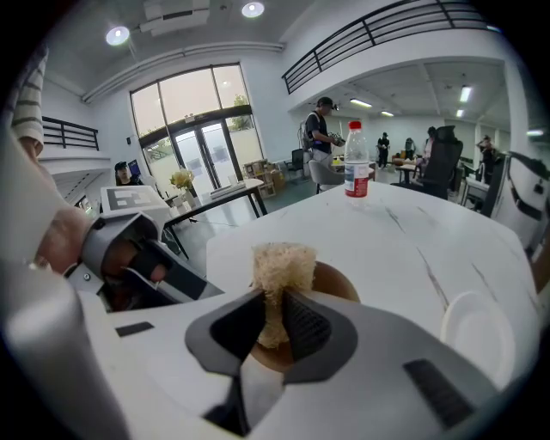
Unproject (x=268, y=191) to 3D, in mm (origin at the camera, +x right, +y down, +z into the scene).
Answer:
(-209, -801, 3255)

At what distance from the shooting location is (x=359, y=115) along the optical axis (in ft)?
13.55

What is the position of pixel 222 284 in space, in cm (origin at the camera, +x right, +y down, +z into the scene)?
(-9.6, 11.0, 20.6)

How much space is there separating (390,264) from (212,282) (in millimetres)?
310

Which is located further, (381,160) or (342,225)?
(381,160)

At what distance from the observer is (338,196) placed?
43.1cm

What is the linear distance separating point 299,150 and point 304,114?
1855 mm

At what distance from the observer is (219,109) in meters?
2.92

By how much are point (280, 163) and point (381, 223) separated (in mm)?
3894

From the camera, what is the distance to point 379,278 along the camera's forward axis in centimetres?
15.2

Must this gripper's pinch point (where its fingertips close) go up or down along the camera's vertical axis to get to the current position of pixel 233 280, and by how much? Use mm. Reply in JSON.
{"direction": "down", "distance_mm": 50}

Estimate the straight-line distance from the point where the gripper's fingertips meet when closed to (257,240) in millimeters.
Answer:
204

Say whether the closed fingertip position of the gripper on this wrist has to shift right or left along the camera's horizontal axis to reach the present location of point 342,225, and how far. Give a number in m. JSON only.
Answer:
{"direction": "right", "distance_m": 0.160}

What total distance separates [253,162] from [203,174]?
1858 mm

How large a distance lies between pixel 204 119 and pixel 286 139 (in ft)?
8.54

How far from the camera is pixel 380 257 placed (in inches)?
7.14

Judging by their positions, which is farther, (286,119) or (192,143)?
(286,119)

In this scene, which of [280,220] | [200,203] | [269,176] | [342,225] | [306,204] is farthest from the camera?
[269,176]

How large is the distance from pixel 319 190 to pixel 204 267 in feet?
5.91

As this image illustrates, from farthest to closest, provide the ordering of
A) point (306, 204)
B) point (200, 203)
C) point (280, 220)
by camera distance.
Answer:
point (200, 203)
point (306, 204)
point (280, 220)

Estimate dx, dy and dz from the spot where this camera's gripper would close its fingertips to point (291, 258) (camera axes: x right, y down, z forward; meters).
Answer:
(0.019, -0.024, -0.004)

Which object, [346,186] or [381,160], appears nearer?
[346,186]

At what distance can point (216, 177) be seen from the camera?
3704 millimetres

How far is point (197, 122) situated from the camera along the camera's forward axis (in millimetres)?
2838

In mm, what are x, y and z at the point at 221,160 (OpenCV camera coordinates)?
(-1701, -1914, 3582)

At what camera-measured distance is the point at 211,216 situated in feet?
9.55

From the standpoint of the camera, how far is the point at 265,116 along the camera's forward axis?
3.31 m
